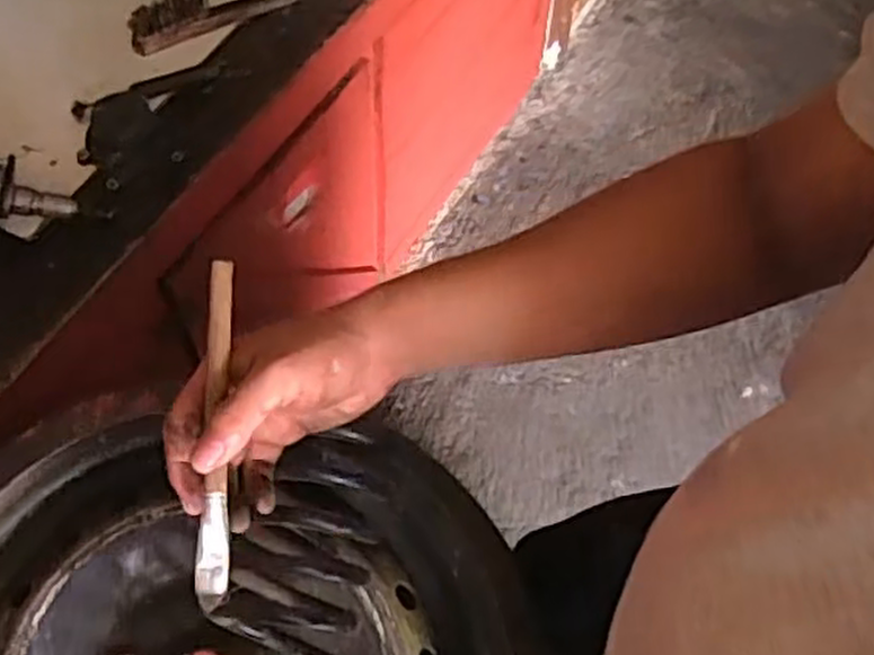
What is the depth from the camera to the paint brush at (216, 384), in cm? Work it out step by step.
Opposite edges: (216, 260), (211, 613)
True size across the view ≈ 17.1 cm
Size in the image = √((216 - 211)² + (613 - 260)²) = 353 px
Focal length ≈ 860 px
Distance = focal length · true size / size in the image = 860 · 17.1 / 353 = 41.7 cm
